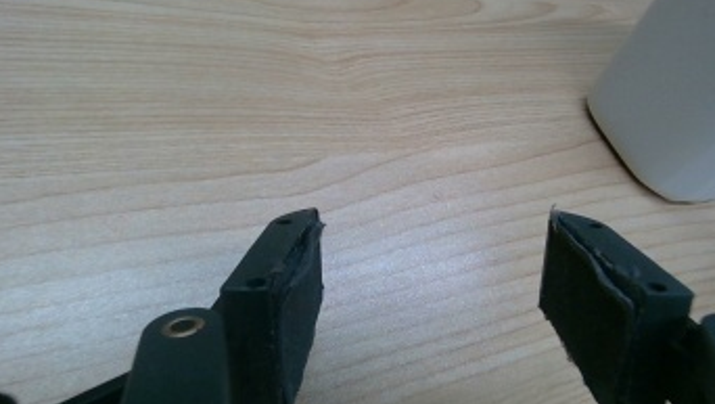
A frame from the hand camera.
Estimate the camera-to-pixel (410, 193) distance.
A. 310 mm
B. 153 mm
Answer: B
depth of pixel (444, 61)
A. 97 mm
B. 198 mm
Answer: B
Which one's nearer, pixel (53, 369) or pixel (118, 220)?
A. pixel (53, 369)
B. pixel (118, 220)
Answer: A
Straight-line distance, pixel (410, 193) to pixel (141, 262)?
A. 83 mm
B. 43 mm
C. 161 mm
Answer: A
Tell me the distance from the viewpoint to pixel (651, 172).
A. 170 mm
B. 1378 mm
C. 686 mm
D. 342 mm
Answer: A
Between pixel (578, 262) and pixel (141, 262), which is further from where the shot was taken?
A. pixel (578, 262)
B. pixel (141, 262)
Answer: B
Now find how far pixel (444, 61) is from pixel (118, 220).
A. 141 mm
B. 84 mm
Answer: A
